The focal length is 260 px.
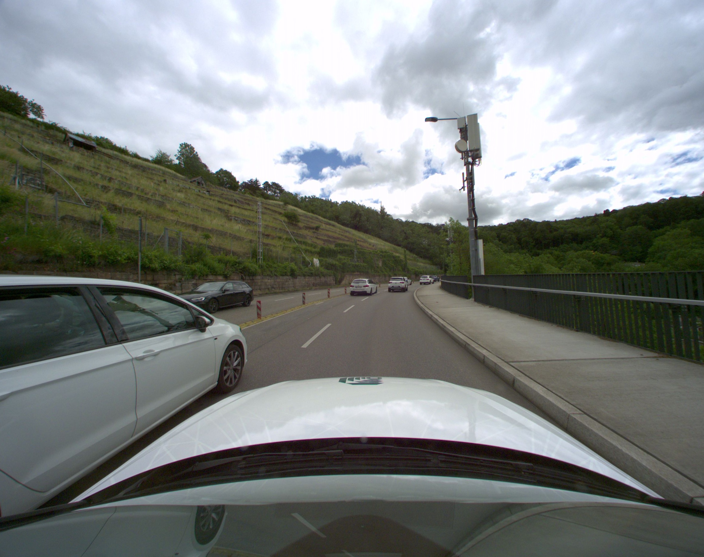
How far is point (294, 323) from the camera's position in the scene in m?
9.01

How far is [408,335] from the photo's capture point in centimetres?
705

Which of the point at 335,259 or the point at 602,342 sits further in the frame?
the point at 335,259

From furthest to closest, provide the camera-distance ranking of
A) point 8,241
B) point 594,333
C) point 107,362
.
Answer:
point 8,241 → point 594,333 → point 107,362

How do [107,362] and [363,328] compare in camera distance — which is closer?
[107,362]

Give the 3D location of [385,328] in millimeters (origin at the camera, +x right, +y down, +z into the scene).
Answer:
(858, 1566, 8082)

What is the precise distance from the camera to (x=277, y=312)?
11138 millimetres

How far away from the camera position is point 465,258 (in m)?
26.3

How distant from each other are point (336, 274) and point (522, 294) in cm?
3499

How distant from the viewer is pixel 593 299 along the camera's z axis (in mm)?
5530

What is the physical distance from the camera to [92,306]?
6.53ft

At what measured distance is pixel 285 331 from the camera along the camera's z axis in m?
7.68

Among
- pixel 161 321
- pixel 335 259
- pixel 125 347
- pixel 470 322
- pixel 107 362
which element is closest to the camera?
pixel 107 362

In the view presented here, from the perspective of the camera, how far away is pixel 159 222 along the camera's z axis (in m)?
24.1

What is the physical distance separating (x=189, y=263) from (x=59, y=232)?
6640 mm

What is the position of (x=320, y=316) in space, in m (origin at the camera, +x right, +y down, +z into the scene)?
(-1.47, 1.57, 10.70)

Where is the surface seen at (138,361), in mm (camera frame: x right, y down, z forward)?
(-1760, 673, 2127)

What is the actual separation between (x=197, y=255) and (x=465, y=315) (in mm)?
17027

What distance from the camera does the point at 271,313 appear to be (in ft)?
37.6

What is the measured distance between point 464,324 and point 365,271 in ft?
151

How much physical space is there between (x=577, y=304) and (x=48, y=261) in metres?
16.5

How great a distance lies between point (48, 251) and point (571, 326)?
16.6 meters

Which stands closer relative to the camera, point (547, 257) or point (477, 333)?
point (477, 333)
